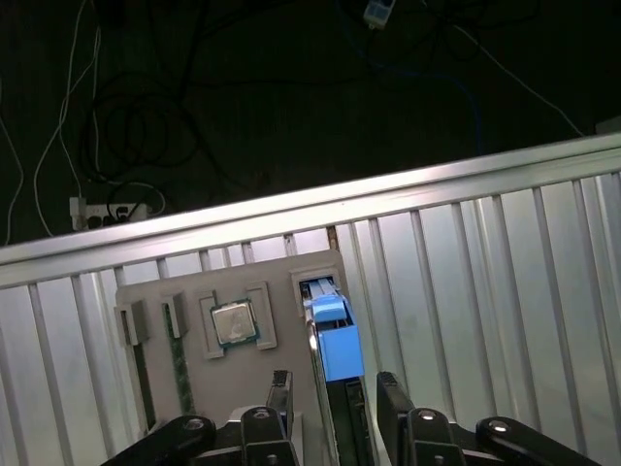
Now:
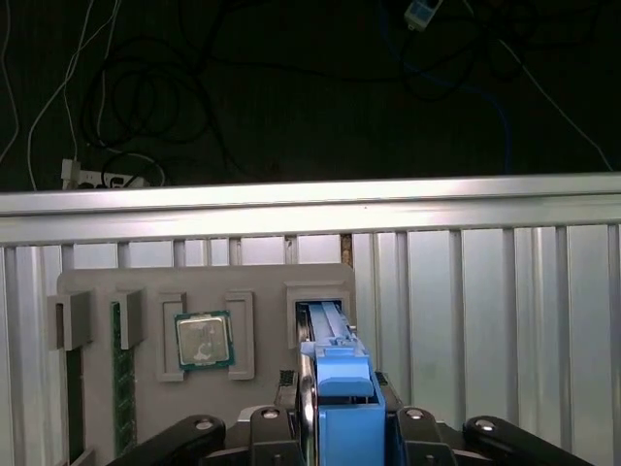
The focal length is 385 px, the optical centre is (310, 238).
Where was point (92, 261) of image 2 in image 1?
[139, 277]
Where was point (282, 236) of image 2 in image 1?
[282, 235]
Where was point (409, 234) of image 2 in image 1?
[379, 219]
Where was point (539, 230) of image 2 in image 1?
[479, 201]
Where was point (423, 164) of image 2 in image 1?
[402, 151]
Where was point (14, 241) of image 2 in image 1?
[77, 270]
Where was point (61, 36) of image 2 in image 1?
[50, 84]
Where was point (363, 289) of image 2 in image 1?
[350, 267]
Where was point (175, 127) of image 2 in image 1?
[167, 152]
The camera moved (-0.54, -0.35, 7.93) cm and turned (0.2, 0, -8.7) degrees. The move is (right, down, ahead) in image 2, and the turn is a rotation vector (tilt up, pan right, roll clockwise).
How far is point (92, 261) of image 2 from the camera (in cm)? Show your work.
In image 1: (139, 277)
Lens distortion: small
Without the rotation = (139, 277) rotated by (-0.2, 0, 8.7) degrees = (135, 252)
Shift in x = 135 - 92 = 43 px
Pixels from centre = 135 - 310 = -175 px
Depth = (focal length · move right - pixels from centre · move ahead) / shift = (385 · (-0.54) - (-175) · 7.93) / 43 = (-207.9 - (-1387.75)) / 43 = 1179.85 / 43 = 27.4 cm
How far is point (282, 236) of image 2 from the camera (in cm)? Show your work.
In image 1: (282, 235)
Lens distortion: small
Without the rotation = (282, 235) rotated by (-0.2, 0, 8.7) degrees = (283, 232)
Shift in y = 232 - 236 = -4 px, too small to triangulate
Depth by eye ≈ 27.5 cm
